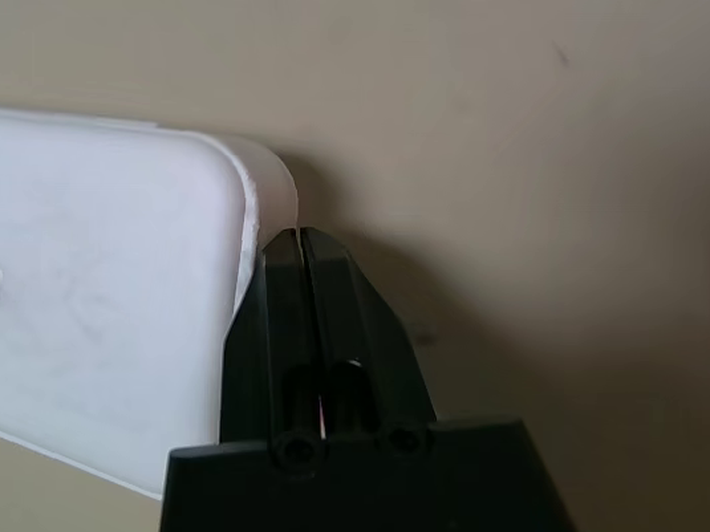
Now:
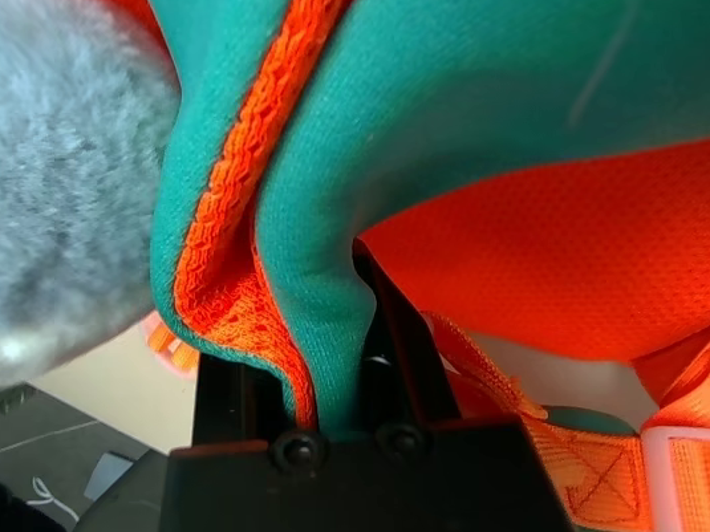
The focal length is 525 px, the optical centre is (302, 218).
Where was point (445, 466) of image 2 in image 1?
on the gripper
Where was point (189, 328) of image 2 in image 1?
moved
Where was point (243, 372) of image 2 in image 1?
moved
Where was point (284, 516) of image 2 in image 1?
on the gripper
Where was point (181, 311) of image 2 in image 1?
moved
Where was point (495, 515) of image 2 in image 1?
on the gripper
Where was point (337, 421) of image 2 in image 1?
moved
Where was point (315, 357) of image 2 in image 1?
out of view
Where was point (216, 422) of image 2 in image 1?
on the gripper
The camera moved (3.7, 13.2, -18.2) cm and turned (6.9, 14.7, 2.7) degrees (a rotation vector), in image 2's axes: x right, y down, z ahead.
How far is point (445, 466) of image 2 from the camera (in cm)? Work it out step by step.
In image 1: it moves with the camera, so can't triangulate
Depth by eye ≈ 6.6 cm
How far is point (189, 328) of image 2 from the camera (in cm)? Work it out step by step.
In image 1: it moved, so can't triangulate
Depth by eye ≈ 8.1 cm
